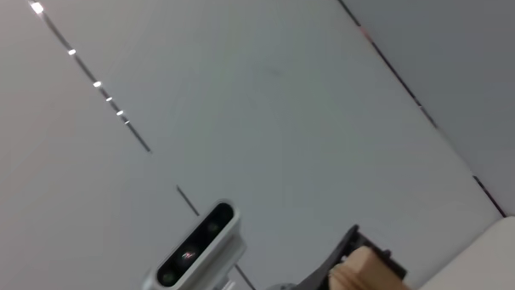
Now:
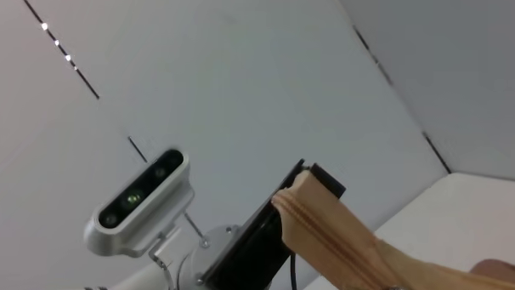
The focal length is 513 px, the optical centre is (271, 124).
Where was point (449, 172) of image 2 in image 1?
[503, 215]
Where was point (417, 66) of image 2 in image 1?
[463, 108]
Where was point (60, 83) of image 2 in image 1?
[112, 138]
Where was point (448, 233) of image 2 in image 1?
[507, 281]
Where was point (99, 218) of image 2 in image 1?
[157, 277]
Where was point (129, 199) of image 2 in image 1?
[184, 255]
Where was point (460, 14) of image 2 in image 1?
[504, 56]
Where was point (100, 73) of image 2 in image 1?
[149, 127]
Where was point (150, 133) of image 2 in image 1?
[198, 184]
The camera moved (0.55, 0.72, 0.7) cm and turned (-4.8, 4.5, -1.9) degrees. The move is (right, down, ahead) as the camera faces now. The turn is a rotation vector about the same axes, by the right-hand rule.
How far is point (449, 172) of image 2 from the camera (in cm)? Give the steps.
Same point in image 1: (503, 215)
Lens distortion: small
Without the rotation = (503, 215) rotated by (4.8, -4.5, 1.9) degrees = (451, 176)
Disparity in y = 176 − 172 = 4 px, too small to triangulate
Estimated depth ≈ 89.4 cm
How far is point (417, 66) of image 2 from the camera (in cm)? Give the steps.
Same point in image 1: (463, 108)
Lens distortion: small
Without the rotation = (463, 108) rotated by (4.8, -4.5, 1.9) degrees = (420, 71)
Disparity in y = 71 − 66 = 5 px, too small to triangulate
Estimated depth ≈ 77.2 cm
